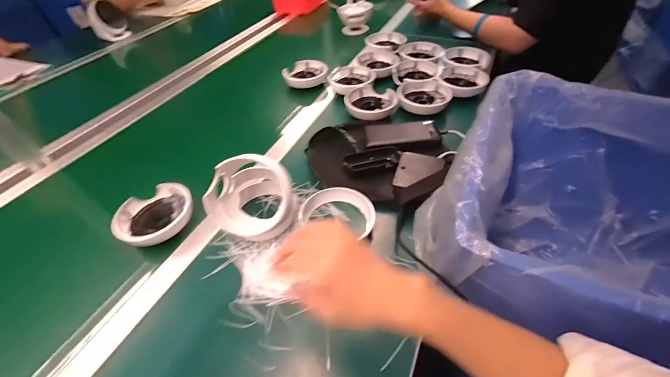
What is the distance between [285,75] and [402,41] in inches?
15.76

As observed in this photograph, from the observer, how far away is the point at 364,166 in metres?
0.552

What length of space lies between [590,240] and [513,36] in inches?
24.31

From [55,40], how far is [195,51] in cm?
107.1

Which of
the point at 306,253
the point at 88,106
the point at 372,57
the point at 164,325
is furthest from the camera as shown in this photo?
the point at 88,106

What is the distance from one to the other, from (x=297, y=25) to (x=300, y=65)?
1.712 feet

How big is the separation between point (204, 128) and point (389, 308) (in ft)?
3.909

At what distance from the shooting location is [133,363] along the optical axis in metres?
0.347

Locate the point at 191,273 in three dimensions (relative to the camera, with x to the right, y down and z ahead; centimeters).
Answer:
(-21.5, 12.8, 43.5)

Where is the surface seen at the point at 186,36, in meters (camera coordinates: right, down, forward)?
(-0.857, -0.878, 1.673)

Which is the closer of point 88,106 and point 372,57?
point 372,57

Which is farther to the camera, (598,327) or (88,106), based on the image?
(88,106)

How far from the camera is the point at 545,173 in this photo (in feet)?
1.983

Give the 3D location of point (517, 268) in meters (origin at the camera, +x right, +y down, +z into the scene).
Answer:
(0.185, 0.081, 0.295)

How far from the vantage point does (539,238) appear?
0.591 meters

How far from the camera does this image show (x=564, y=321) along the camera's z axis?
0.292 meters

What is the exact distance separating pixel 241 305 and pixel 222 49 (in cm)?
108.8

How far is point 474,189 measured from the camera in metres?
0.352

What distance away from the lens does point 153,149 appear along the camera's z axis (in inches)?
41.69

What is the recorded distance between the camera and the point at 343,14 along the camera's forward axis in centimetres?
102.0

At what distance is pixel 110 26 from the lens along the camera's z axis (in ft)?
3.710

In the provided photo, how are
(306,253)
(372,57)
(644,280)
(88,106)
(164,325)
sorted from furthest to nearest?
(88,106) > (372,57) > (644,280) > (164,325) > (306,253)

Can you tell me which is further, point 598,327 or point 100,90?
point 100,90
